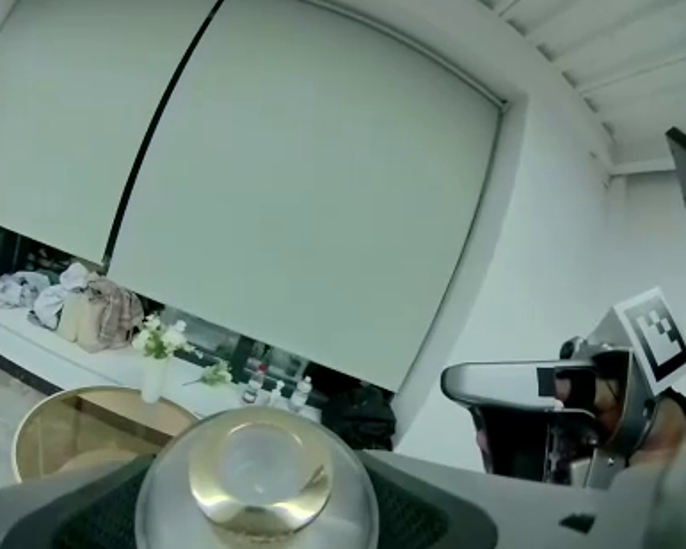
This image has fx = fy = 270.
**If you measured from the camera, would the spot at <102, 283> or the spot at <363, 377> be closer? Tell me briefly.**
The spot at <102, 283> is the nearer one.

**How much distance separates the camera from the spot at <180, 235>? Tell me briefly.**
The spot at <180, 235> sits about 116.2 centimetres away.

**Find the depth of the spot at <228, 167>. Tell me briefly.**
Close to 122.7 centimetres.

